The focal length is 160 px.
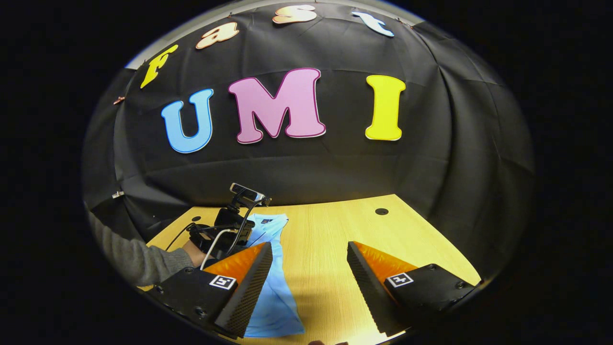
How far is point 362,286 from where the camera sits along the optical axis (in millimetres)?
81

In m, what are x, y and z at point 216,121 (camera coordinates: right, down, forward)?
(-0.358, -0.246, 0.492)

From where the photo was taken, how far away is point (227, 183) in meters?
0.614

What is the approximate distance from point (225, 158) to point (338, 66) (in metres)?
0.605

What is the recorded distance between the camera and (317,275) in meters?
0.286

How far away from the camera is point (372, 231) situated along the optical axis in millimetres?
421

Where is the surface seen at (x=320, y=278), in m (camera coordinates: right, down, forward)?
(0.030, 0.263, 0.275)

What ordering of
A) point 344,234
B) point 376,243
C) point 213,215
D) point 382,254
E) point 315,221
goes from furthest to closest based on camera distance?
point 213,215
point 315,221
point 344,234
point 376,243
point 382,254

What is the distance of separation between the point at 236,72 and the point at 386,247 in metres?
0.841

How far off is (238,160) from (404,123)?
0.704 metres

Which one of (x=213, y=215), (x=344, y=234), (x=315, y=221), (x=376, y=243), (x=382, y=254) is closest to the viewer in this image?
(x=382, y=254)

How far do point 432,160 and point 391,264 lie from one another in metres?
0.737

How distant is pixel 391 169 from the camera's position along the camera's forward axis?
1.974 feet

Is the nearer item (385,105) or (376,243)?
(376,243)

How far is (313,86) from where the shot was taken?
0.452 metres

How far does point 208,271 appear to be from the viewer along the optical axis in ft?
0.236

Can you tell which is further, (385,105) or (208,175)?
(208,175)

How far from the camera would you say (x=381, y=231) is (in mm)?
407

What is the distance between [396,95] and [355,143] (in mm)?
299

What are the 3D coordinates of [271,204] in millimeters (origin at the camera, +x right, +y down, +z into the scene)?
(-160, 146, 674)

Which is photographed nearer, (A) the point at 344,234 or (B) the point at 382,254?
(B) the point at 382,254

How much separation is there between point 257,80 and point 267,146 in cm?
29.4

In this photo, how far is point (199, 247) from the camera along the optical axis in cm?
22.8
